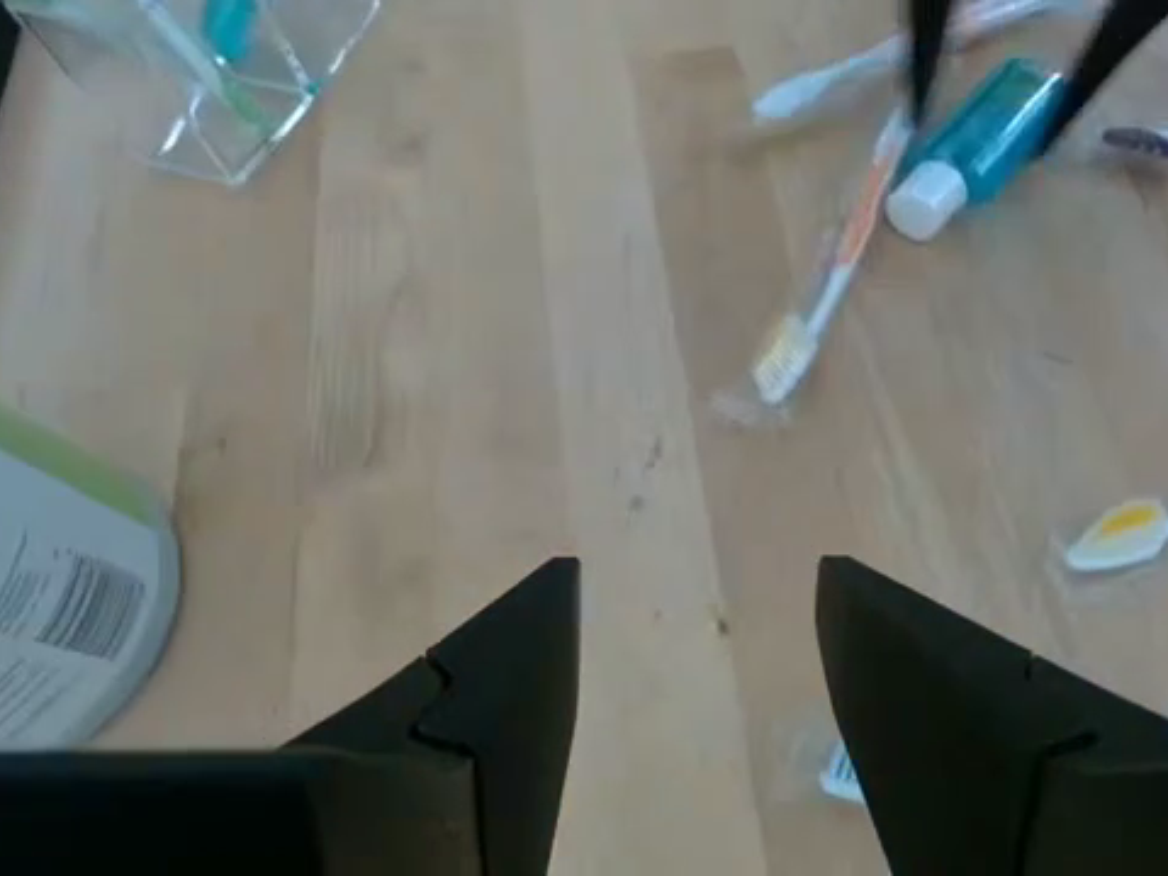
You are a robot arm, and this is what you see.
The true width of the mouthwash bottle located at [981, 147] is 3 cm.
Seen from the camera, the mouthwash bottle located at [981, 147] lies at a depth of 29 cm.
